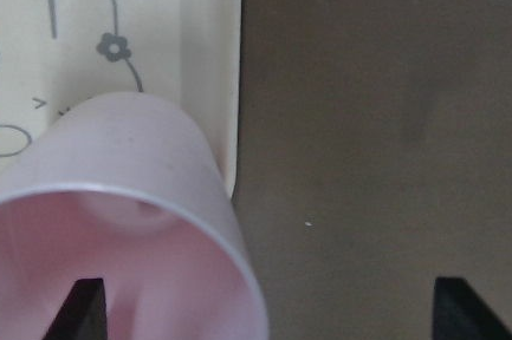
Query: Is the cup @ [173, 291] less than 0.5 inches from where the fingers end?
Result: No.
